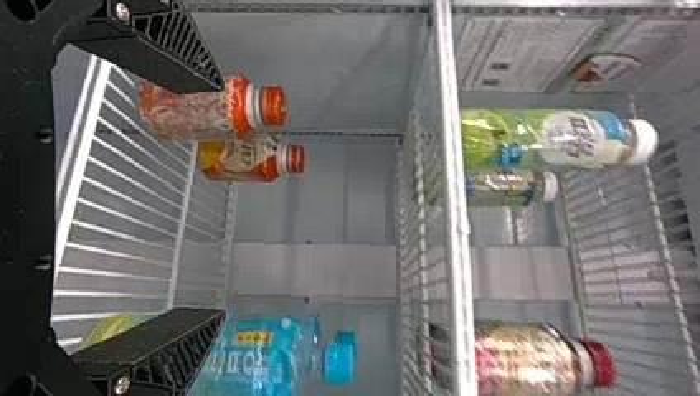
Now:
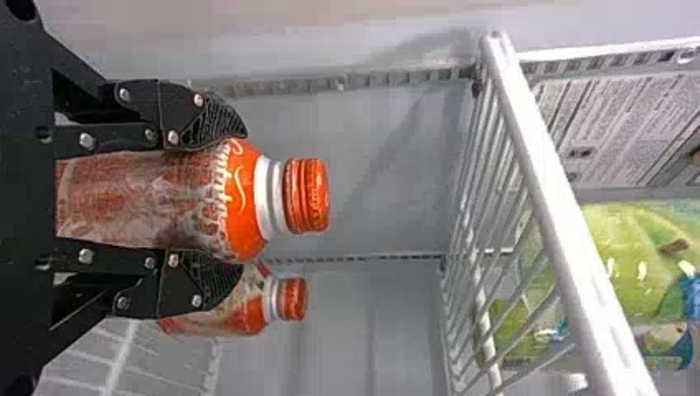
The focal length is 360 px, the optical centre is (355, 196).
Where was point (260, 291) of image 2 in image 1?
[274, 152]
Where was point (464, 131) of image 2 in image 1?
[421, 48]
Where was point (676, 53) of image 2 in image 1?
[557, 9]
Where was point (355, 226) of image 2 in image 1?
[339, 109]
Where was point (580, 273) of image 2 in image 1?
[447, 141]
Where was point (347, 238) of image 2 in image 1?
[332, 117]
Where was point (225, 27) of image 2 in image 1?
out of view
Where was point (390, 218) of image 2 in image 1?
[365, 104]
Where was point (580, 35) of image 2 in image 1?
out of view
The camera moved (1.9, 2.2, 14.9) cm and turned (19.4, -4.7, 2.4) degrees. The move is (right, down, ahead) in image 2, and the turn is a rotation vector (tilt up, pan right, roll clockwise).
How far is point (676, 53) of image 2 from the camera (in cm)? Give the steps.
In image 1: (557, 9)
Lens distortion: small
Corrected for the turn = (557, 9) rotated by (-19.4, 4.7, -2.4) degrees = (567, 132)
Shift in x = 567 - 676 = -109 px
Pixels from centre = 567 - 355 = 212 px
Depth = (focal length · move right - pixels from centre · move ahead) / shift = (360 · 1.9 - 212 · 14.9) / (-109) = (684 - 3158.8) / (-109) = -2474.8 / (-109) = 22.7 cm
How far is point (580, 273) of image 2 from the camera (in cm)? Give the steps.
In image 1: (447, 141)
Lens distortion: small
Corrected for the turn = (447, 141) rotated by (-19.4, 4.7, -2.4) degrees = (480, 260)
Shift in x = 480 - 580 = -100 px
Pixels from centre = 480 - 355 = 125 px
Depth = (focal length · move right - pixels from centre · move ahead) / shift = (360 · 1.9 - 125 · 14.9) / (-100) = (684 - 1862.5) / (-100) = -1178.5 / (-100) = 11.8 cm
